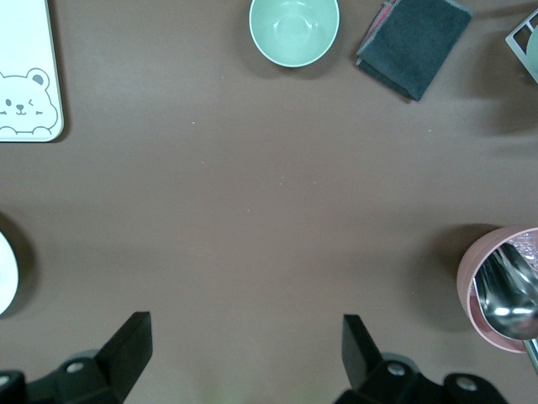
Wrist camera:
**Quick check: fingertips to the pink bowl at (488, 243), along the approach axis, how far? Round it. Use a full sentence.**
The fingertips would draw even with the pink bowl at (488, 243) after a forward move of 12 inches.

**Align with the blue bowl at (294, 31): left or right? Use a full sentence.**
Relative to the end effector, the blue bowl at (294, 31) falls on the right.

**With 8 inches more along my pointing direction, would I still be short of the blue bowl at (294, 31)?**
yes

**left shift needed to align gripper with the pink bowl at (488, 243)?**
no

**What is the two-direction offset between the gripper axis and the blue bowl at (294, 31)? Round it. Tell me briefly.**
Shift 2 inches to the right and 11 inches up.

